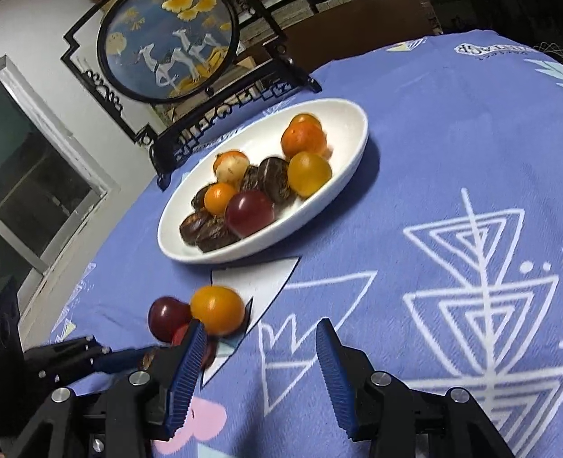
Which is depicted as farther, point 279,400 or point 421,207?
point 421,207

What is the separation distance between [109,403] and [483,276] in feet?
0.56

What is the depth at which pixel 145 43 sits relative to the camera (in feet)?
1.43

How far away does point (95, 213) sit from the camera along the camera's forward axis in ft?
3.93

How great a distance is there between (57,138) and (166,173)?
1.12 m

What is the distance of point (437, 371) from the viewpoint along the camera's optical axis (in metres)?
0.10

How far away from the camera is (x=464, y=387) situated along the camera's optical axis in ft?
0.29

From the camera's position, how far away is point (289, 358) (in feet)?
0.49

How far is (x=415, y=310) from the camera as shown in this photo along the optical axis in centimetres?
13.0

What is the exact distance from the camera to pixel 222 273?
0.777 ft

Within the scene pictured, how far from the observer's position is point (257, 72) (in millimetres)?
526

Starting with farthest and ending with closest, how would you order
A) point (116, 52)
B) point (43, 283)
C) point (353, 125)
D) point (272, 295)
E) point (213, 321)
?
point (43, 283)
point (116, 52)
point (353, 125)
point (272, 295)
point (213, 321)

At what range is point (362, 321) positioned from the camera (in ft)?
0.47

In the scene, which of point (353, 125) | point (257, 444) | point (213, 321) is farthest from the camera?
point (353, 125)

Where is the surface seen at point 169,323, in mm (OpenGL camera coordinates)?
(-82, -68, -183)

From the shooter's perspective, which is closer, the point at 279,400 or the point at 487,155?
the point at 279,400

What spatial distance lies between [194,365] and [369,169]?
209mm

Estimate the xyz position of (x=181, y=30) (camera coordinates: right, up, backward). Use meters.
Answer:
(-0.193, 0.419, -0.440)

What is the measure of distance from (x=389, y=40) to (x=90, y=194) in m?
1.64

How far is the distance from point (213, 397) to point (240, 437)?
0.04m

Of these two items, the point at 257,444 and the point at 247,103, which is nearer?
the point at 257,444

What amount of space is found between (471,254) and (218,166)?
253 mm

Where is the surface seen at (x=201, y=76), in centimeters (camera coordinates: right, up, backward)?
(-16.2, 32.7, -50.7)
